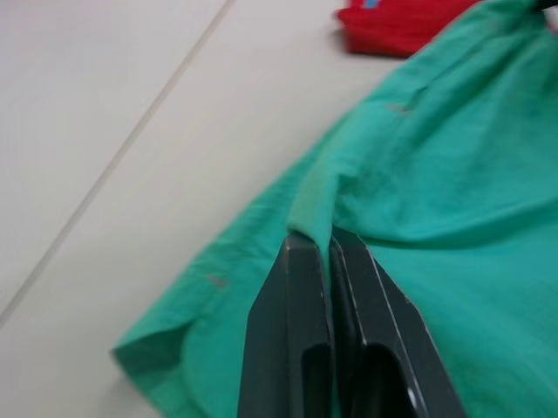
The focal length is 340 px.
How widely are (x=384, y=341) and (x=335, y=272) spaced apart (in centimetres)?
1.8

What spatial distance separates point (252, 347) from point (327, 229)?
0.033 metres

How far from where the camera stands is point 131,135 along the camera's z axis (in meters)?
0.272

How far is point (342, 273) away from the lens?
0.069m

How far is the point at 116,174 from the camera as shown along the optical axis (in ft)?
0.800

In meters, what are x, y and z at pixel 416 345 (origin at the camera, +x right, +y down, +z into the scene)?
(0.024, 0.024, 0.058)

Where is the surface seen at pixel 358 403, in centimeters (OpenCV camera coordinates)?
(1.5, 3.6, 6.2)

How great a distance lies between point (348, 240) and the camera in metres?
0.078

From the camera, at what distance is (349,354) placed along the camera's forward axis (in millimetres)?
60

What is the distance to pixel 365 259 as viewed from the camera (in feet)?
0.237

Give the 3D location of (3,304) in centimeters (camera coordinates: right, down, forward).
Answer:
(-15.0, 5.3, 18.4)

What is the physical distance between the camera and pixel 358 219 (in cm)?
10.8

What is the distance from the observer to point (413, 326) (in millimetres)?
60

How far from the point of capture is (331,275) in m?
0.071
